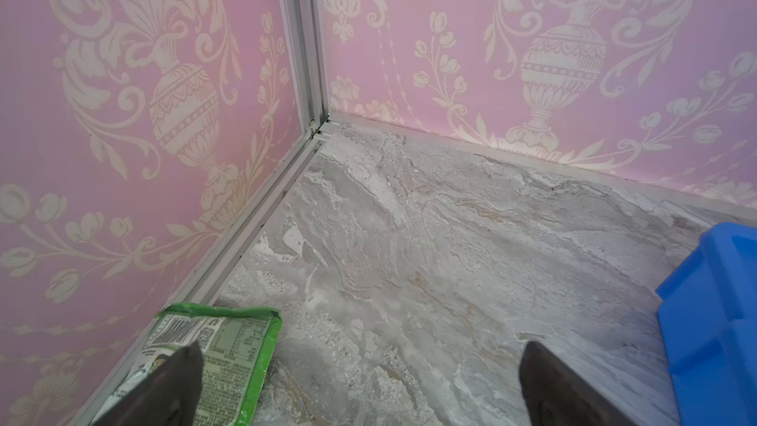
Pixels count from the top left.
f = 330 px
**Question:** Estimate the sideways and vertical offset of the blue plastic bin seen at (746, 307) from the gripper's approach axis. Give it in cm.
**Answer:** right: 22.7 centimeters, down: 6.4 centimeters

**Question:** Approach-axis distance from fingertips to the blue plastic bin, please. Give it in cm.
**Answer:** 7.5 centimeters

